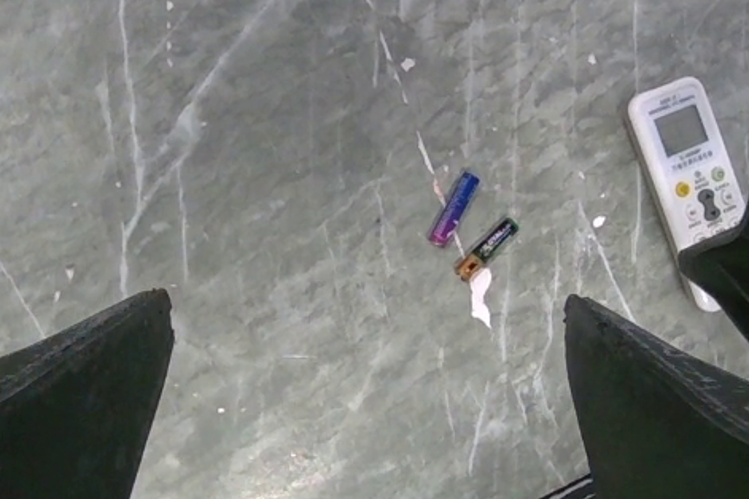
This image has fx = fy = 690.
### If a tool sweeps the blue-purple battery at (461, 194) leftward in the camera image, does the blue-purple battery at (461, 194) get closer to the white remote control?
No

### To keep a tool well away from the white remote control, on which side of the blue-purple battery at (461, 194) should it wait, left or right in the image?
Left

